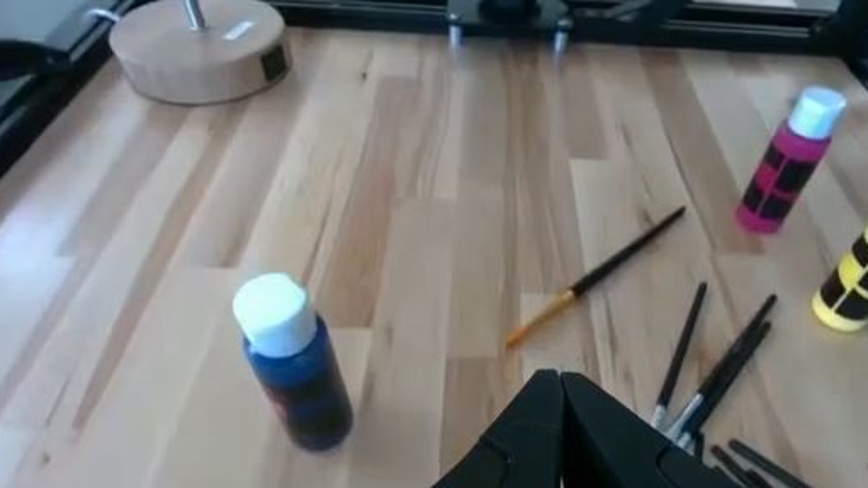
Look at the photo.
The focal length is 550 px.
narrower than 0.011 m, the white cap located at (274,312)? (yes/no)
no
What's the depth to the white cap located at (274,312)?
~0.20 m
